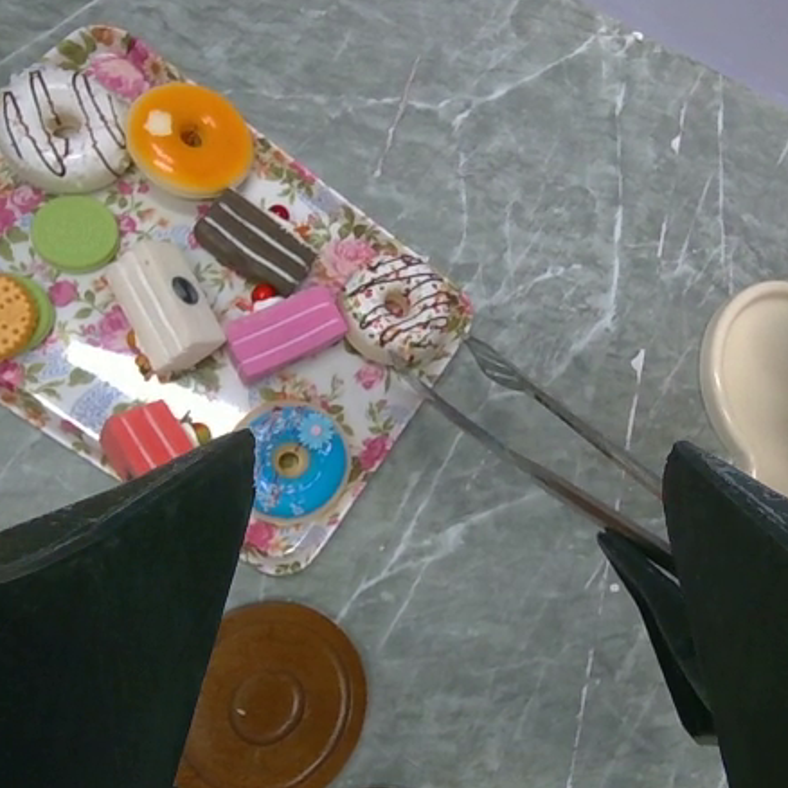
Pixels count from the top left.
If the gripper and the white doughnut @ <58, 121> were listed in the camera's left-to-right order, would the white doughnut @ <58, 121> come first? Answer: yes
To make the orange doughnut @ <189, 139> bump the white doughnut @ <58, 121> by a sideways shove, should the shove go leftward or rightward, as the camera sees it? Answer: leftward
